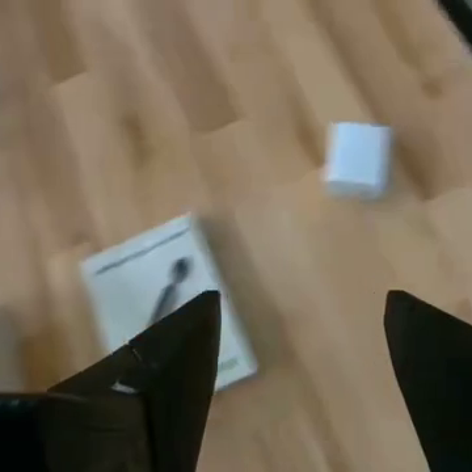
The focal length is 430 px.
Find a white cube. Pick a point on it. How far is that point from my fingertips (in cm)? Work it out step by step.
Where the fingertips would meet: at (312, 313), depth ~ 11.0 cm
White cube: at (357, 159), depth ~ 27.3 cm
Forward = object depth - fingertip depth = 27.3 - 11.0 = 16.3 cm
Right of the fingertips ~ 4.4 cm
Down from the fingertips ~ -7.1 cm
Straight-line distance = sqrt(forward**2 + right**2 + down**2) = sqrt(16.3**2 + 4.4**2 + (-7.1)**2) = 18.3 cm
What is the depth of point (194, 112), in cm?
34.4
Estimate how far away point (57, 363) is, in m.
0.286
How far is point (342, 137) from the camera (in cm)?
27.9
